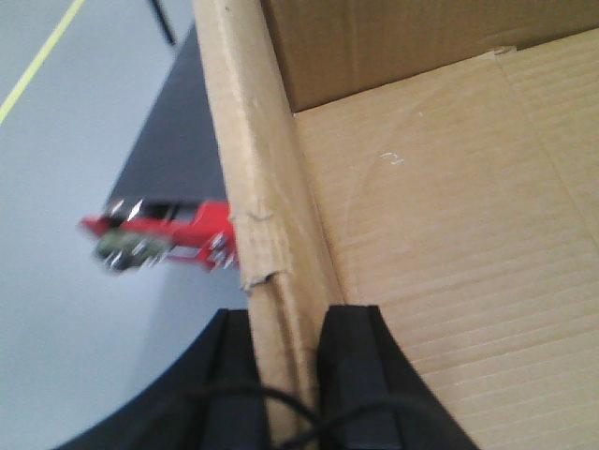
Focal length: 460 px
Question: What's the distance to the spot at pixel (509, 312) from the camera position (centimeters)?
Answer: 26.8 cm.

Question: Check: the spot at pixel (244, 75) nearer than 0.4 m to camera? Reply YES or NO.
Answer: YES.

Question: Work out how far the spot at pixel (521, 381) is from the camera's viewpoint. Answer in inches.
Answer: Around 9.9 in.

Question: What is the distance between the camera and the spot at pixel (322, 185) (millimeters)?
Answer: It's roughly 318 mm from the lens.

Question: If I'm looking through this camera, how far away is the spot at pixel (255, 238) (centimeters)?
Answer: Its depth is about 11.2 cm.

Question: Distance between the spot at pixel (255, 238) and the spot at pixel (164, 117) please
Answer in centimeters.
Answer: Roughly 72.0 cm in a straight line.

